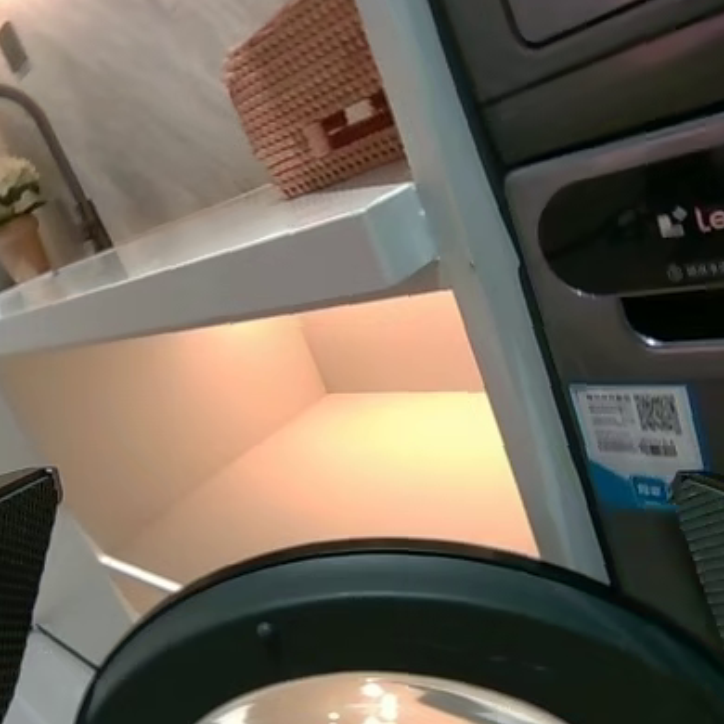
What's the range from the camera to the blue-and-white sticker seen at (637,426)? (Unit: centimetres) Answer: ~34.2 centimetres
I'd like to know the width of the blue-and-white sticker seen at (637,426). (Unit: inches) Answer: ~2.2 inches
